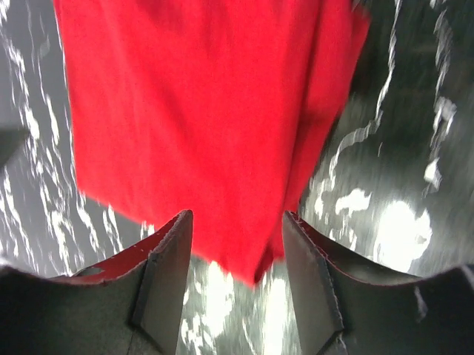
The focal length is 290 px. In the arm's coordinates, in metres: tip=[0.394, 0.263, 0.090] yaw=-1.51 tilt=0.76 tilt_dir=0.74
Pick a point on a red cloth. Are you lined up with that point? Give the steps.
Red cloth: at (206, 103)
Spot straight below the gripper: (277, 190)
Gap right in the picture ≈ -0.049 m
Gap up in the picture ≈ 0.054 m
Picture right, in the arm's axes = (cos(yaw), sin(yaw)) = (cos(-1.51), sin(-1.51)) = (0.061, -0.998)
Picture up, in the arm's axes = (-sin(yaw), cos(yaw)) = (0.998, 0.061)
Move = gap right * picture right + gap up * picture up = -0.049 * (0.061, -0.998) + 0.054 * (0.998, 0.061) = (0.051, 0.052) m
Goal = tip + move = (0.394, 0.263) + (0.051, 0.052) = (0.445, 0.315) m
Distance to move = sqrt(0.051^2 + 0.052^2) = 0.073 m
Lined up (within 0.02 m)? 0.073 >= 0.02, so no
